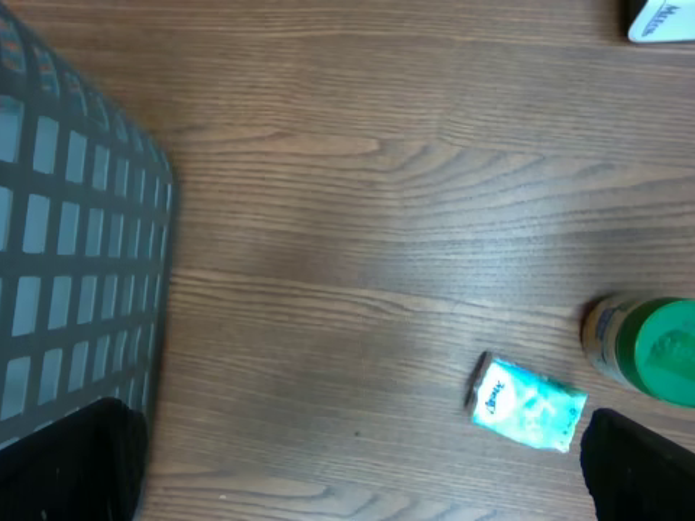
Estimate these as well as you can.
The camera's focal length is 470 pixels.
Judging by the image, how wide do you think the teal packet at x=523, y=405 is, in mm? My estimate is 49 millimeters.
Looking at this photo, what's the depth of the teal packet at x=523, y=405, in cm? 34.3 centimeters or so.
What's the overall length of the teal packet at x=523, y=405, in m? Approximately 0.078 meters.
